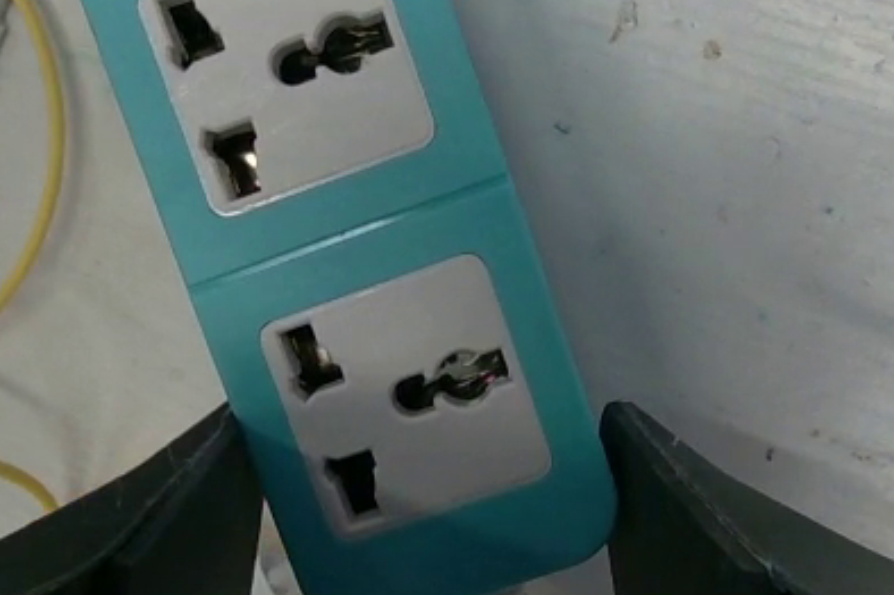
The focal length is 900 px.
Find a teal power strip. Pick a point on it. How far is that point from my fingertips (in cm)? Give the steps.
Where the fingertips would meet: at (434, 423), depth ≈ 14.9 cm
Teal power strip: at (357, 257), depth ≈ 12.3 cm
Ahead = object depth - fingertip depth = 12.3 - 14.9 = -2.6 cm
Right of the fingertips ≈ -1.0 cm
Down from the fingertips ≈ -2.6 cm
Distance = sqrt(ahead^2 + right^2 + down^2) = sqrt((-2.6)^2 + (-1.0)^2 + (-2.6)^2) = 3.8 cm
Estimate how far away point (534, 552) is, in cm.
12.6
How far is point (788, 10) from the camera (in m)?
0.138
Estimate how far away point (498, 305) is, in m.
0.123
